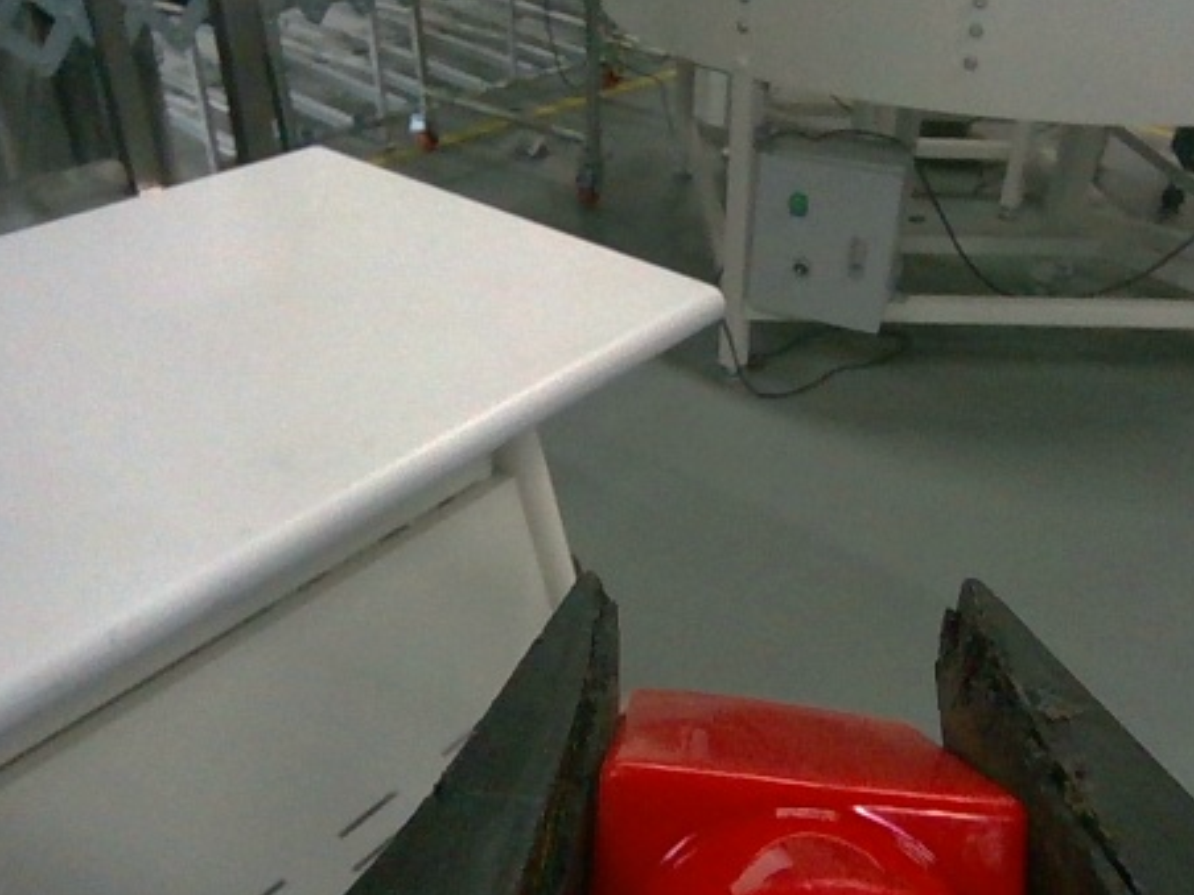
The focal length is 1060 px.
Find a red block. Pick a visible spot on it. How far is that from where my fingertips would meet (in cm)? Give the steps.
Where the fingertips would meet: at (768, 616), depth ≈ 10.1 cm
Red block: at (807, 840), depth ≈ 7.3 cm
Forward = object depth - fingertip depth = 7.3 - 10.1 = -2.8 cm
Right of the fingertips ≈ 0.0 cm
Down from the fingertips ≈ 0.9 cm
Distance = √(forward² + right² + down²) = √((-2.8)² + 0.0² + 0.9²) = 2.9 cm
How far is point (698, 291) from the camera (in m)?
0.745
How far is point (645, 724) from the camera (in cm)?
8.6
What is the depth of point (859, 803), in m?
0.078
